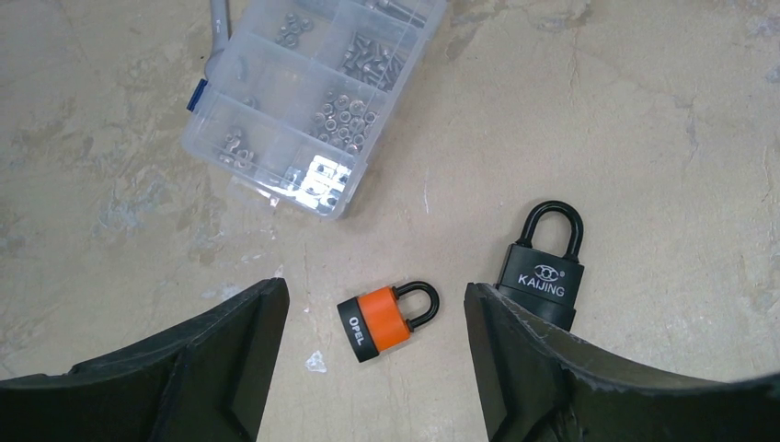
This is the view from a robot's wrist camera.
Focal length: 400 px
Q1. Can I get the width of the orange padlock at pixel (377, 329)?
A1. 3.9 centimetres

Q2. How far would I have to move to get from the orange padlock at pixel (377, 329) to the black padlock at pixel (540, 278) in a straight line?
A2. 11.9 centimetres

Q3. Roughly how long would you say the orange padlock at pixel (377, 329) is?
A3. 7.2 centimetres

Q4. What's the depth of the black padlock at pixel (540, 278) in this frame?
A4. 27.0 centimetres

